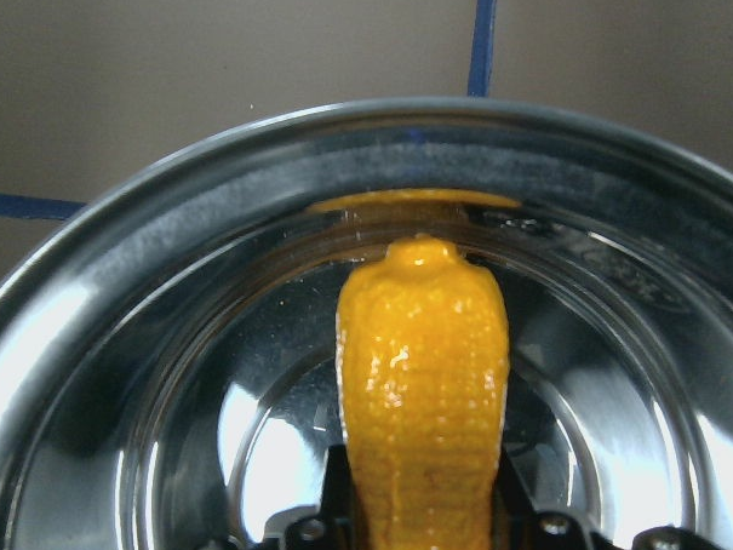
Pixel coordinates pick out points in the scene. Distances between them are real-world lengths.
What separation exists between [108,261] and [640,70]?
0.227 m

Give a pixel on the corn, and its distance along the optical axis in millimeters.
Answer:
(423,399), 131 millimeters

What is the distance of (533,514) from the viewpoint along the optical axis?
0.392 feet

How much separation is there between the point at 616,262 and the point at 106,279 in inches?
5.16

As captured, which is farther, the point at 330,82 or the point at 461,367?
the point at 330,82

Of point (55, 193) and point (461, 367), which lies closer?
point (461, 367)

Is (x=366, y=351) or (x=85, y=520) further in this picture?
(x=85, y=520)

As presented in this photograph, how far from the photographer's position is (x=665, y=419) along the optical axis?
19.1 centimetres

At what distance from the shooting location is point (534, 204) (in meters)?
0.130

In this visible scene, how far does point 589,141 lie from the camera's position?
0.124 m

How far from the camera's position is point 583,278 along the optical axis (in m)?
0.172

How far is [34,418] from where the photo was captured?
0.138 m

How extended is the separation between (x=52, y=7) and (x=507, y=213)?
23.5 centimetres

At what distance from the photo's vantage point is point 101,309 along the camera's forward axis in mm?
132

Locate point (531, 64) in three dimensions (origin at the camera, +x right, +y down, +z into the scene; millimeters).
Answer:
(72, -92, 243)

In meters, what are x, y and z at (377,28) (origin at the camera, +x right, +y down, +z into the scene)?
(0.005, -0.109, 0.246)

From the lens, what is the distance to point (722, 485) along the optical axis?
18.0cm

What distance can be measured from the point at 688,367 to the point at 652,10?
160mm
